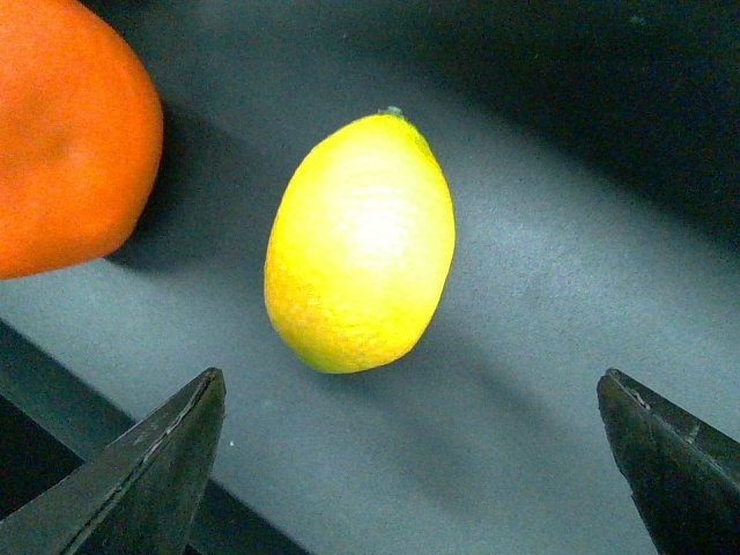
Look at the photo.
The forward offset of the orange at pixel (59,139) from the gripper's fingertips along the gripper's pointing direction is 5.3 cm.
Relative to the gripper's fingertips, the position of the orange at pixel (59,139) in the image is higher.
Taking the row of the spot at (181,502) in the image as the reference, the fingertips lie above it.
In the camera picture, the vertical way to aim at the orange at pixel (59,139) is up.
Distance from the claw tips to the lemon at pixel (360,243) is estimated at 4.2 cm.
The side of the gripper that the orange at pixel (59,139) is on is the left.
